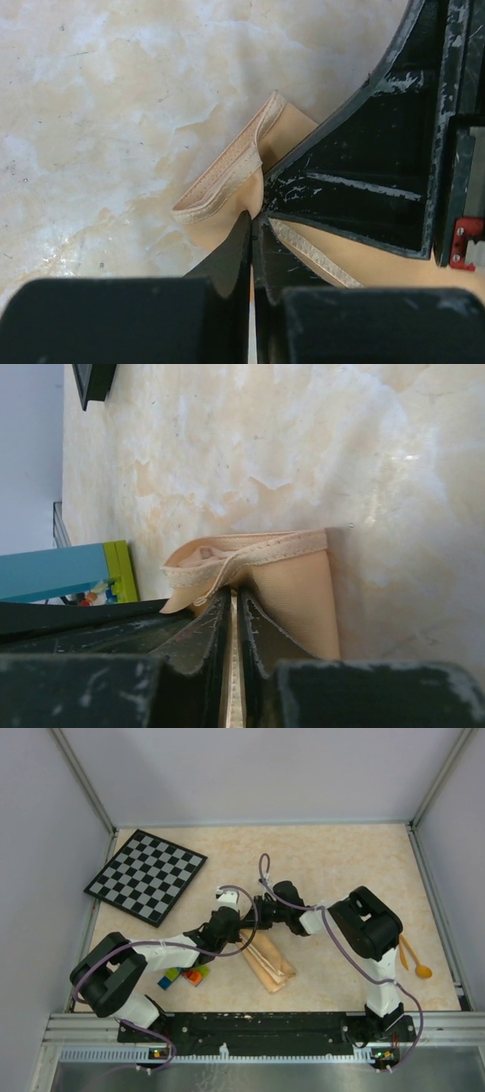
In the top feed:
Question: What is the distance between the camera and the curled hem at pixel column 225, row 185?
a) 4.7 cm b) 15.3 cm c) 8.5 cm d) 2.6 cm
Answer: b)

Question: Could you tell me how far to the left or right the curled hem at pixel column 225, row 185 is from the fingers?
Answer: 1.3 cm left

